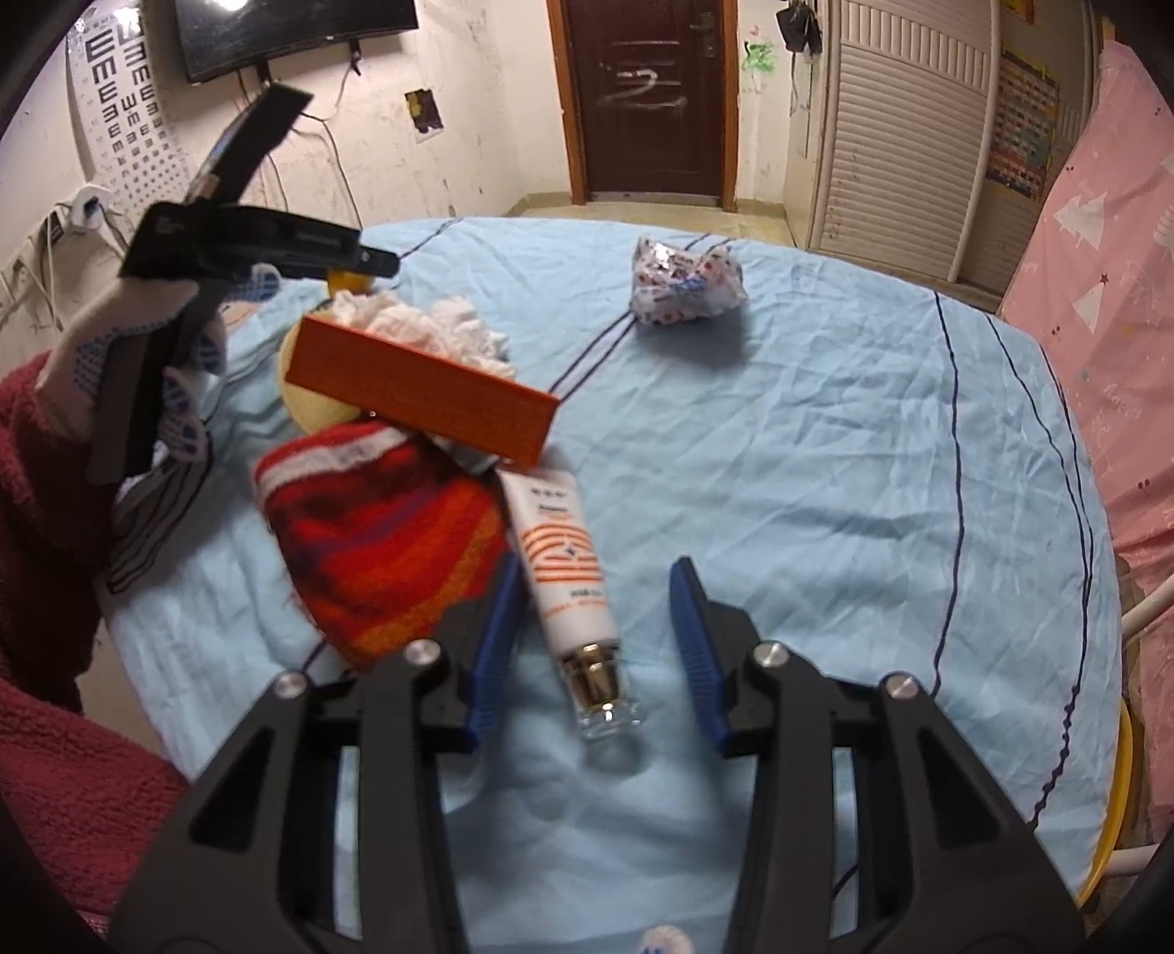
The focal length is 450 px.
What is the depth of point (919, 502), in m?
0.135
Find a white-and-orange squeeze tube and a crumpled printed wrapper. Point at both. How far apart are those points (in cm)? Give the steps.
White-and-orange squeeze tube: pixel (562, 561), depth ~ 11.6 cm
Crumpled printed wrapper: pixel (687, 282), depth ~ 18.5 cm
Offset in the image plane ~ 11.6 cm
Depth offset = 18.5 - 11.6 = 6.9 cm
Distance = sqrt(offset in the image plane**2 + depth offset**2) = sqrt(11.6**2 + 6.9**2) = 13.5 cm
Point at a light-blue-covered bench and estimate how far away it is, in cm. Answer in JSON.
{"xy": [808, 455], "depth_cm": 15.4}
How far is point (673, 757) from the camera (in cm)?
9.5
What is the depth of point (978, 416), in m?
0.156
